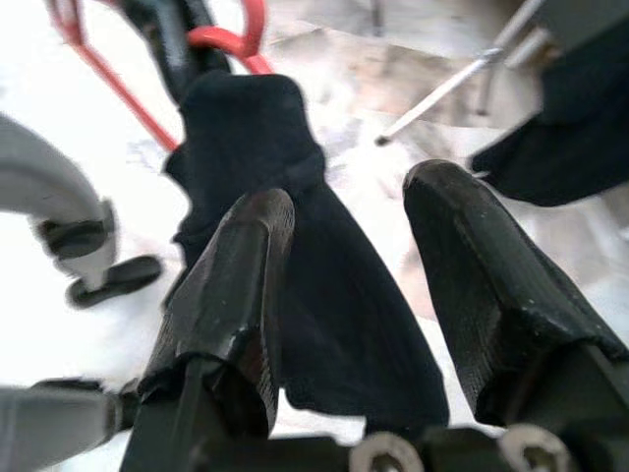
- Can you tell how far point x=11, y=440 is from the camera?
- about 327 mm
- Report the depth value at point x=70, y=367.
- about 735 mm
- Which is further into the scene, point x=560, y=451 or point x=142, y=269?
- point x=142, y=269
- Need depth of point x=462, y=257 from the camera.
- about 69 mm
